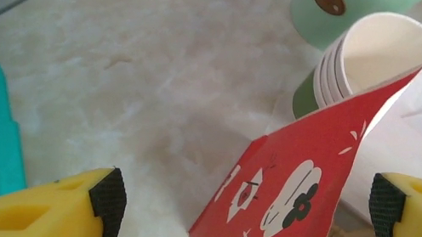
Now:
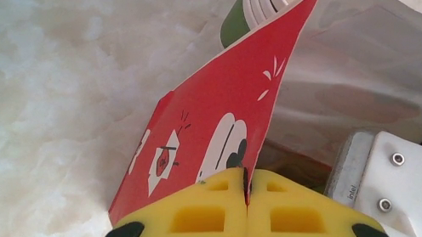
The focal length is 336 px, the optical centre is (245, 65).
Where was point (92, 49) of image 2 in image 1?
[180, 162]
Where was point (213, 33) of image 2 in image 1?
[284, 110]
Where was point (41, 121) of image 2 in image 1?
out of view
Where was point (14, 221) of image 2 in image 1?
out of view
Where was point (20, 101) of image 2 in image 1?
[133, 230]
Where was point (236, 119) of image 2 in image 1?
moved
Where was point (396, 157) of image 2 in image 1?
out of view
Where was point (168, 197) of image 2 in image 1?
on the gripper
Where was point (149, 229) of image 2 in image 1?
on the gripper
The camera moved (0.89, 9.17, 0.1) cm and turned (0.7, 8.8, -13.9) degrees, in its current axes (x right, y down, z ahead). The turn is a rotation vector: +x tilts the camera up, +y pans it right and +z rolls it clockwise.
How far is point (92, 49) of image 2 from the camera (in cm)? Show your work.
Match in image 1: (180, 162)
Lens distortion: small
With the camera's turn undone = (180, 162) rotated by (-0.7, -8.8, 13.9) degrees = (101, 145)
Disparity in y = 145 − 49 = 96 px
Pixels from centre = 145 − 65 = 80 px
Depth = (focal length × move down − pixels from centre × move ahead) ÷ disparity = (336 × 9.17 − 80 × 0.1) ÷ 96 = (3081.12 − 8) ÷ 96 = 3073.12 ÷ 96 = 32.0 cm
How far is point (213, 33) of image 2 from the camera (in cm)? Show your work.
Match in image 1: (284, 110)
Lens distortion: small
With the camera's turn undone = (284, 110) rotated by (-0.7, -8.8, 13.9) degrees = (220, 116)
Disparity in y = 116 − 33 = 83 px
Pixels from centre = 116 − 65 = 51 px
Depth = (focal length × move down − pixels from centre × move ahead) ÷ disparity = (336 × 9.17 − 51 × 0.1) ÷ 83 = (3081.12 − 5.1) ÷ 83 = 3076.02 ÷ 83 = 37.1 cm
